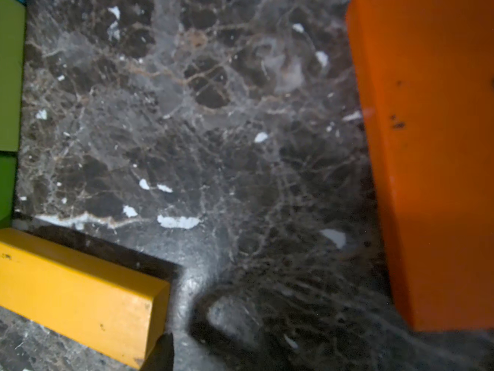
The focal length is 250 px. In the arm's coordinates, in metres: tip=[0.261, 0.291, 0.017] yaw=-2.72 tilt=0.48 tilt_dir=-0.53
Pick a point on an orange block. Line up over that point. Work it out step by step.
Orange block: pixel (429, 29)
Going straight down, the gripper lands at: (219, 336)
Offset right in the image: about 0.057 m
Offset up in the image: about 0.093 m
Image right, in the arm's axes = (cos(yaw), sin(yaw)) = (cos(-2.72), sin(-2.72)) = (-0.912, -0.409)
Image up, in the arm's axes = (-sin(yaw), cos(yaw)) = (0.409, -0.912)
Move = offset right * image right + offset up * image up = 0.057 * (-0.912, -0.409) + 0.093 * (0.409, -0.912) = (-0.014, -0.108) m
Target = tip + move = (0.261, 0.291) + (-0.014, -0.108) = (0.247, 0.183) m
Distance to move = sqrt((-0.014)^2 + (-0.108)^2) = 0.109 m
Lined up before moving (within 0.02 m)? 0.109 >= 0.02, so no
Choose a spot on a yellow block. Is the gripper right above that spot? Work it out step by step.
Yellow block: pixel (101, 303)
Going straight down, the gripper lands at: (219, 336)
Offset right in the image: about -0.044 m
Offset up in the image: about 0.013 m
Image right, in the arm's axes = (cos(yaw), sin(yaw)) = (cos(-2.72), sin(-2.72)) = (-0.912, -0.409)
Image up, in the arm's axes = (-sin(yaw), cos(yaw)) = (0.409, -0.912)
Move = offset right * image right + offset up * image up = -0.044 * (-0.912, -0.409) + 0.013 * (0.409, -0.912) = (0.045, 0.006) m
Target = tip + move = (0.261, 0.291) + (0.045, 0.006) = (0.306, 0.297) m
Distance to move = sqrt(0.045^2 + 0.006^2) = 0.045 m
Lined up (within 0.02 m)? 0.045 >= 0.02, so no
